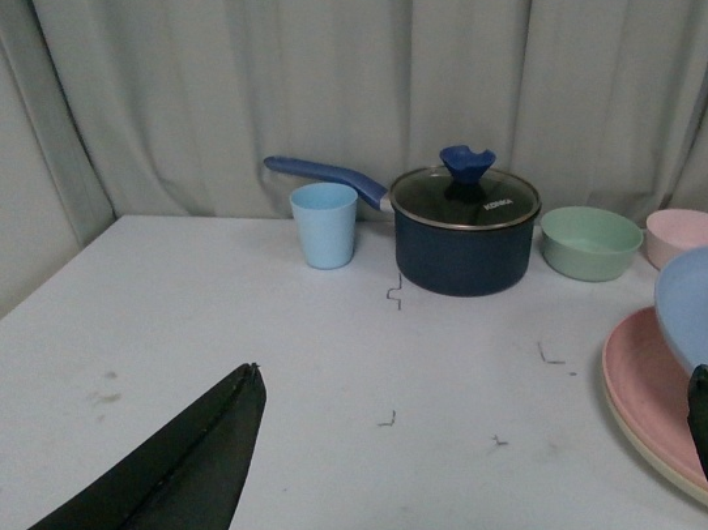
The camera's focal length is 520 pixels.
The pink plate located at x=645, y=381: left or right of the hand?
Right, I think.
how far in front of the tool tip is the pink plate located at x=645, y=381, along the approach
About 25.3 cm.
